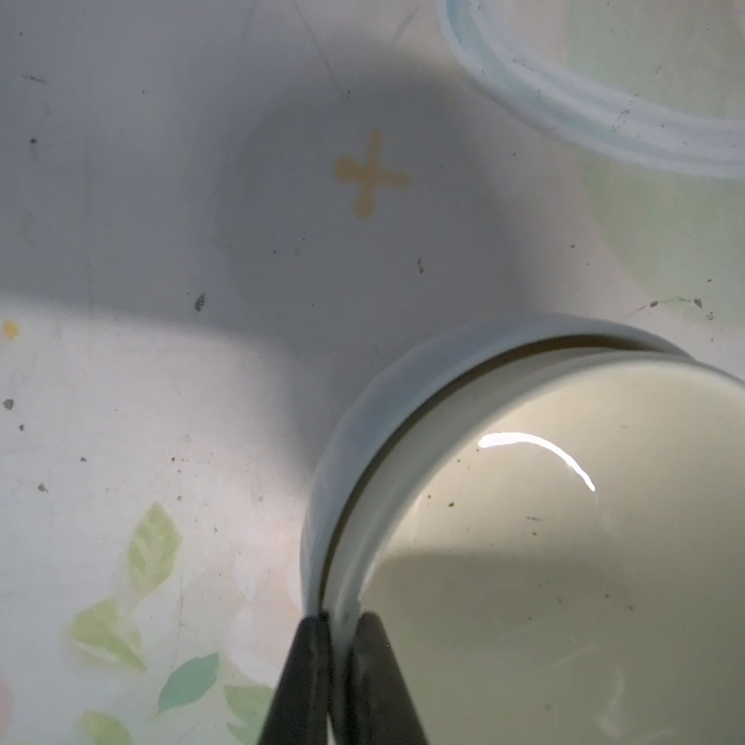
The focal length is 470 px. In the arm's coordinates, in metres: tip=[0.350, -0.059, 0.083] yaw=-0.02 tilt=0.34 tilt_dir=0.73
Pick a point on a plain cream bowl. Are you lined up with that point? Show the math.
Plain cream bowl: pixel (572, 513)
Going straight down, the gripper lands at: (288, 460)
Gap right in the image ≈ 0.078 m
Gap up in the image ≈ -0.005 m
Image right, in the arm's axes = (cos(yaw), sin(yaw)) = (cos(-0.02), sin(-0.02)) = (1.000, -0.020)
Image up, in the arm's axes = (-sin(yaw), cos(yaw)) = (0.020, 1.000)
Move = gap right × image right + gap up × image up = 0.078 × (1.000, -0.020) + (-0.005) × (0.020, 1.000) = (0.078, -0.007) m
Target = tip + move = (0.350, -0.059) + (0.078, -0.007) = (0.428, -0.066) m
Length of the move = √(0.078² + (-0.007)²) = 0.078 m
Lined up (within 0.02 m)? 0.078 ≥ 0.02, so no
